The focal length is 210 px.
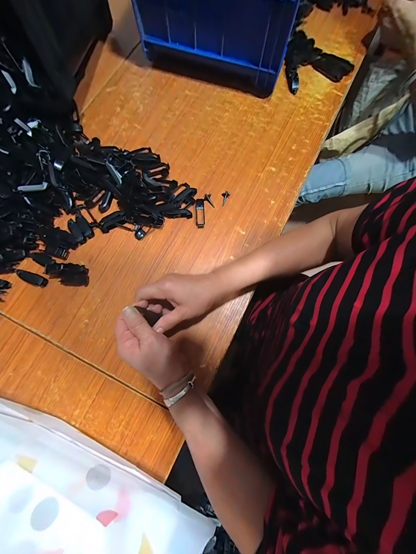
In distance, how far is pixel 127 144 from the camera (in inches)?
18.08

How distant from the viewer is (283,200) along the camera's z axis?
0.435 metres

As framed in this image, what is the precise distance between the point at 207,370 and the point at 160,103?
0.565 meters

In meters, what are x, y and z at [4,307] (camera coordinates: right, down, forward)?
(-0.357, 0.053, 0.376)

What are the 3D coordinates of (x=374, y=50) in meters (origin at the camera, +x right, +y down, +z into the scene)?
(0.454, -0.617, 0.587)

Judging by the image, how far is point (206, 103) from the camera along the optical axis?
48.2 centimetres

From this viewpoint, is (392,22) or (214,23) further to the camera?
(392,22)

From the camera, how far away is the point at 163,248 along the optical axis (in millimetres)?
410

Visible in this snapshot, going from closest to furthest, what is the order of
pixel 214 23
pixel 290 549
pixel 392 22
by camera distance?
pixel 290 549, pixel 214 23, pixel 392 22

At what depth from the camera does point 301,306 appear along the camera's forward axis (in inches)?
10.68

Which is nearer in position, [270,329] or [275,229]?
[270,329]

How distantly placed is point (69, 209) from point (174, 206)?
0.675 feet

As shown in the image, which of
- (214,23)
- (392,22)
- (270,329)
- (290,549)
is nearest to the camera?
(290,549)

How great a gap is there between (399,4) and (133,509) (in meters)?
0.978

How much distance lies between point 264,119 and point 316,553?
2.116ft

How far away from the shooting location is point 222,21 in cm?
38.3

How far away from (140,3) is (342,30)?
18.89 inches

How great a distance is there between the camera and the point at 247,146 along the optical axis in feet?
1.493

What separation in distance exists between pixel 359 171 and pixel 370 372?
638 millimetres

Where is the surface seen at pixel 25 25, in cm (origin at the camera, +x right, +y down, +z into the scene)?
(-26.5, -36.4, 31.1)

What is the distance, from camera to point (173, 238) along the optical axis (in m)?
0.414

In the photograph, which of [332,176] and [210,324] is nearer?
[210,324]

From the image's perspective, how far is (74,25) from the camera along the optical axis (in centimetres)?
41.0
